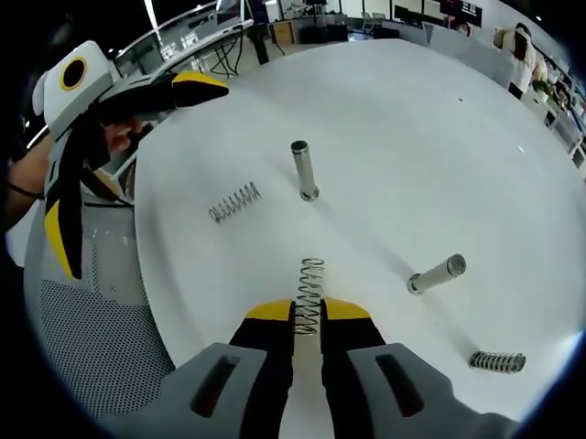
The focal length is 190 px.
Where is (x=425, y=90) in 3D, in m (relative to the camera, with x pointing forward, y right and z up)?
(0.265, 0.246, 0.250)

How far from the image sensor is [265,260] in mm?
151

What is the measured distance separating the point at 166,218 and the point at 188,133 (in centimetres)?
18.2

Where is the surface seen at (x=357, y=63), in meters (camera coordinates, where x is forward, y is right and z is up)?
(0.354, 0.138, 0.375)

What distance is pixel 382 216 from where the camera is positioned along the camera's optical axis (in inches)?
6.06

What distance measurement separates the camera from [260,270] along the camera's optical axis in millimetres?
147

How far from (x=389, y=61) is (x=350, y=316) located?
23.24 inches

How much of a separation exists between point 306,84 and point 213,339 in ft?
1.310

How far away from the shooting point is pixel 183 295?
0.143 m

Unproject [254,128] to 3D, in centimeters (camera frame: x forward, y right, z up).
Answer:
(24.7, -6.6, 12.2)

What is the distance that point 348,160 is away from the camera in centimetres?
19.0

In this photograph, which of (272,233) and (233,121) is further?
(233,121)

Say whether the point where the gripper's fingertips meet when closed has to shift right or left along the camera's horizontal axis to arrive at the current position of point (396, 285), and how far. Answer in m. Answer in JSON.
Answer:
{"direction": "right", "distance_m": 0.066}

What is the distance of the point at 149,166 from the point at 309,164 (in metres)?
0.312

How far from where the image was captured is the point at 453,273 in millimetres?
71

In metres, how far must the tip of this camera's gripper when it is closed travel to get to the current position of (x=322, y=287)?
0.017

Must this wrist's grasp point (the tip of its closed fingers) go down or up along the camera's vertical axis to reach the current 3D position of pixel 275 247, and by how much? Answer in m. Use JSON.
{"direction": "up", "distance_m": 0.036}

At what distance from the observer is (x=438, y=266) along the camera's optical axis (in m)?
0.084

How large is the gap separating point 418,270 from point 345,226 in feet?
0.231

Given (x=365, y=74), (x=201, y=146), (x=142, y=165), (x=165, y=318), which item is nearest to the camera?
(x=165, y=318)

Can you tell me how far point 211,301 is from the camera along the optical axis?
0.138 meters

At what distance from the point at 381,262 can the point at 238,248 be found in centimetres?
11.7

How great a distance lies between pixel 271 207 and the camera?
175mm

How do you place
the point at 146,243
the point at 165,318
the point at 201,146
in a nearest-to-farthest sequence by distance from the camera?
the point at 165,318
the point at 146,243
the point at 201,146

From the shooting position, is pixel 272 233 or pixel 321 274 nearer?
pixel 321 274

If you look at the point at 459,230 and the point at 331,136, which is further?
the point at 331,136

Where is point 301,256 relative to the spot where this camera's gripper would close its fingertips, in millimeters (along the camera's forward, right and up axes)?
(22, -4, 30)
